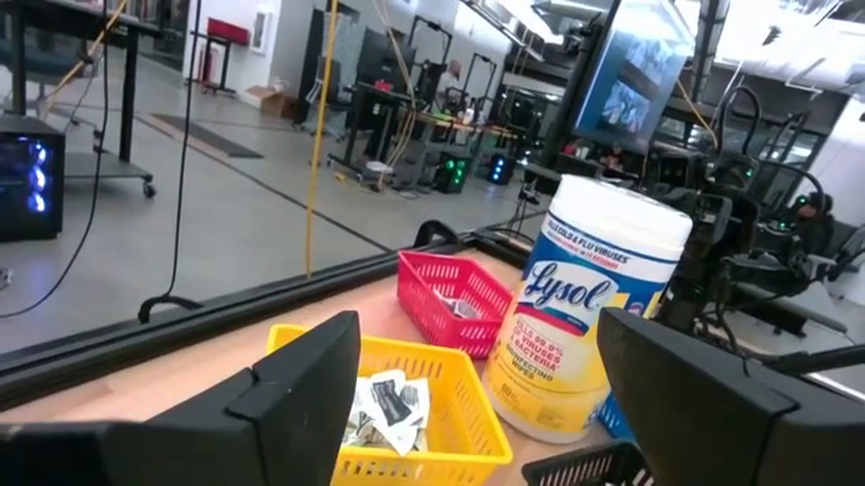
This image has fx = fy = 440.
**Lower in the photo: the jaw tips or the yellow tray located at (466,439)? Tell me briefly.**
In the photo, the yellow tray located at (466,439) appears lower than the jaw tips.

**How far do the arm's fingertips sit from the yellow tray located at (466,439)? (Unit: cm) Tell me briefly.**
The yellow tray located at (466,439) is 21.5cm away.

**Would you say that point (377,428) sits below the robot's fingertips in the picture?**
Yes.

